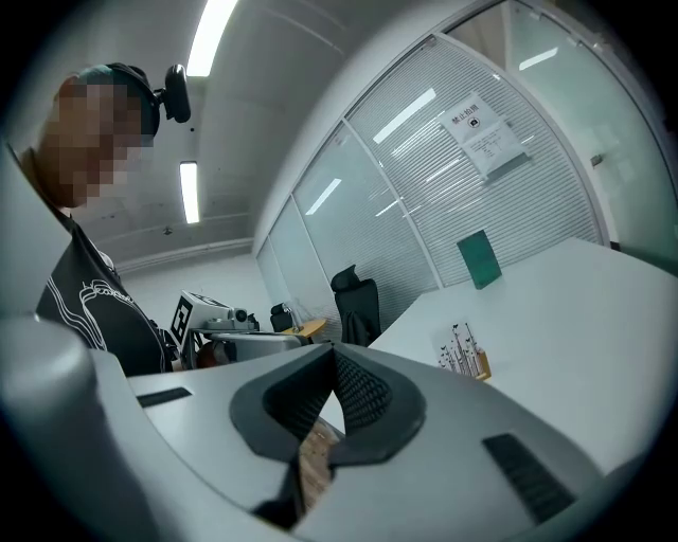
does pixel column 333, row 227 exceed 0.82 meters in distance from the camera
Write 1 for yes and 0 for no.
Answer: 1
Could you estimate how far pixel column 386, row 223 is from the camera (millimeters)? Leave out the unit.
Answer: 1209
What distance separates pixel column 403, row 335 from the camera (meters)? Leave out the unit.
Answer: 0.648
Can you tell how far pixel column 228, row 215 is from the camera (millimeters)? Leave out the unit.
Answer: 3212
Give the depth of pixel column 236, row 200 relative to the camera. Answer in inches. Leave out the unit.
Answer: 123.7
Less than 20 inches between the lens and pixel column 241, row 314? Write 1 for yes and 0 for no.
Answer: 1
